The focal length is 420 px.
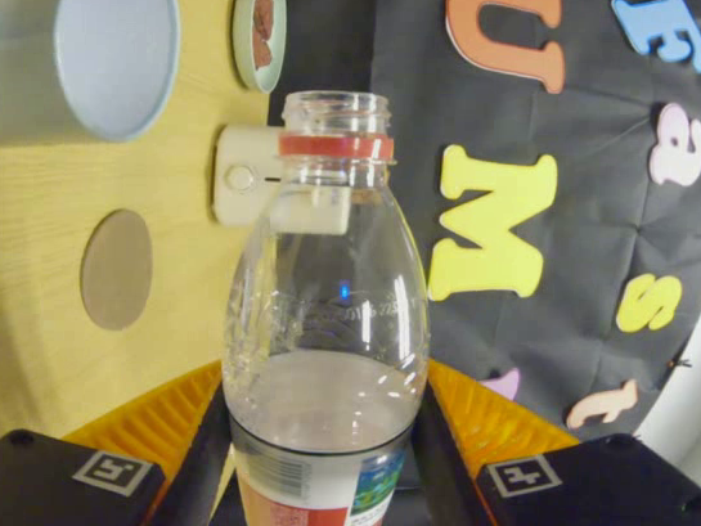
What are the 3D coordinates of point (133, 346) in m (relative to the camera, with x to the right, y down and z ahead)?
(-0.176, 0.086, 0.311)

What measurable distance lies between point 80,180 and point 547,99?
35.57 inches

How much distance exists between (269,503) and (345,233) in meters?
0.101

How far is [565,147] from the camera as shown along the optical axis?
2.739 ft

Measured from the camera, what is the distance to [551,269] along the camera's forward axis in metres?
0.931

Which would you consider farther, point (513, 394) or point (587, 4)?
point (513, 394)

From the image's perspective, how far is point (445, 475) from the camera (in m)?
0.089

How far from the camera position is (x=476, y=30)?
727 millimetres

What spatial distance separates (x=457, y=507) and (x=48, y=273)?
251 mm

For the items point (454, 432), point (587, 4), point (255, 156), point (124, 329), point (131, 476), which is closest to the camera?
point (131, 476)

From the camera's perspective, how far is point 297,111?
98mm

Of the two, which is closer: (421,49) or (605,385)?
(421,49)

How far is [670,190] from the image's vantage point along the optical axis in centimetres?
90.7

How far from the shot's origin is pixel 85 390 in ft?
0.799

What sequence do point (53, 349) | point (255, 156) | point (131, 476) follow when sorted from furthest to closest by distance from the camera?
point (255, 156)
point (53, 349)
point (131, 476)

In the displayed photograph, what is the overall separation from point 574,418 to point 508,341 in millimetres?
501

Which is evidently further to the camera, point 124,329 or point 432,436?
point 124,329

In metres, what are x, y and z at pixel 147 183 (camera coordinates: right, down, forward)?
(-0.172, -0.073, 0.321)

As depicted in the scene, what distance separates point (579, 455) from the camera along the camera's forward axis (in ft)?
0.248

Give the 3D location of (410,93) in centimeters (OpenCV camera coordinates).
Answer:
(12.5, -37.9, 76.3)

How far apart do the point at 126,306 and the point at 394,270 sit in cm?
27.2

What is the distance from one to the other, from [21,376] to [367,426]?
21.0cm

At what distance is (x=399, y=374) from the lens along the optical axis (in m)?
0.106
